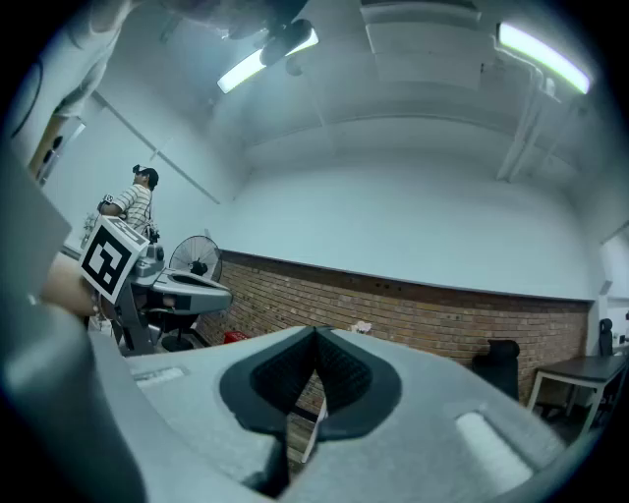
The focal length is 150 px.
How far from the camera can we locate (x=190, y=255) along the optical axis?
5.140 ft

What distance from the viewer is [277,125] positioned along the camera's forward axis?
5.899ft

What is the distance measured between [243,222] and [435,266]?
239.2 centimetres

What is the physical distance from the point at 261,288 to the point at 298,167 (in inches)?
74.30

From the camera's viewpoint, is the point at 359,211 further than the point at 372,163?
No

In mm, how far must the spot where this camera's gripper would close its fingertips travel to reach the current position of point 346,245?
1290

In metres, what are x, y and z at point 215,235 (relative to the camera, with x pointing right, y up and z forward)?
(-1.692, 0.258, 2.207)

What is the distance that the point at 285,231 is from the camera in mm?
1696

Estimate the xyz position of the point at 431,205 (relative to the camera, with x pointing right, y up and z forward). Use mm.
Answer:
(1131, 440, 1204)

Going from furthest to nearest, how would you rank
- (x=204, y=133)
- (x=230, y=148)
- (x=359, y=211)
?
(x=230, y=148) → (x=204, y=133) → (x=359, y=211)

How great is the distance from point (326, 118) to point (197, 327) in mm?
3528

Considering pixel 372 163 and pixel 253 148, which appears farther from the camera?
pixel 253 148

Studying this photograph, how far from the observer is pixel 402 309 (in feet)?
3.58

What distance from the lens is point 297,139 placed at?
194.6cm

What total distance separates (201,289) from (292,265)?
59.42 inches

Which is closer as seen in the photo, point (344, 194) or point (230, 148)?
point (344, 194)

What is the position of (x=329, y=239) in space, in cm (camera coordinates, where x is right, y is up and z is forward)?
(13.1, 11.2, 144.9)

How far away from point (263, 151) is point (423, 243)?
2.76 metres

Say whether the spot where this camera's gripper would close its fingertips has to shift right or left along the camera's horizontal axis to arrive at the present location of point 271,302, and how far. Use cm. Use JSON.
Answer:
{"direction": "left", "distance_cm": 48.2}

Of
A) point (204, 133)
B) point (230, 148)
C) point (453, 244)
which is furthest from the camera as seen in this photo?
point (230, 148)

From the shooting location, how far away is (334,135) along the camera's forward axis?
68.86 inches

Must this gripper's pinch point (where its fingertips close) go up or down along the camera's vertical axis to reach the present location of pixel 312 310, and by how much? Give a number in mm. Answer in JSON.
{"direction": "down", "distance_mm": 524}

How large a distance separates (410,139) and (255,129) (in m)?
2.32

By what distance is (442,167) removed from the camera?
130.7 cm

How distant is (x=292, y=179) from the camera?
6.856 ft

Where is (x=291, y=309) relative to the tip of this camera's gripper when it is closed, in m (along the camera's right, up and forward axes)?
(-0.246, -0.549, 1.322)

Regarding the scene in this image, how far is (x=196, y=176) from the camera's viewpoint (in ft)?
5.67
